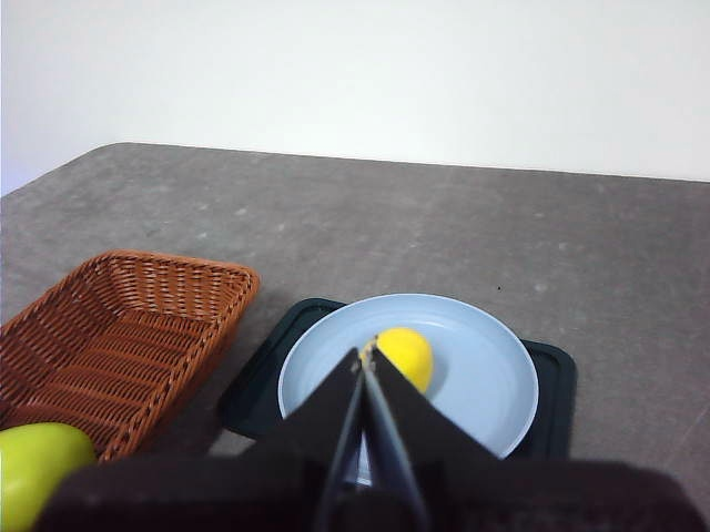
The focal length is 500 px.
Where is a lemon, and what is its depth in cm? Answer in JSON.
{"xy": [408, 354], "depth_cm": 37.0}
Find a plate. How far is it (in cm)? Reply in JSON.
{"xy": [477, 382], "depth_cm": 40.1}
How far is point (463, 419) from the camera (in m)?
0.376
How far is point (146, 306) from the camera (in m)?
0.510
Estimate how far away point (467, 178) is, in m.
0.721
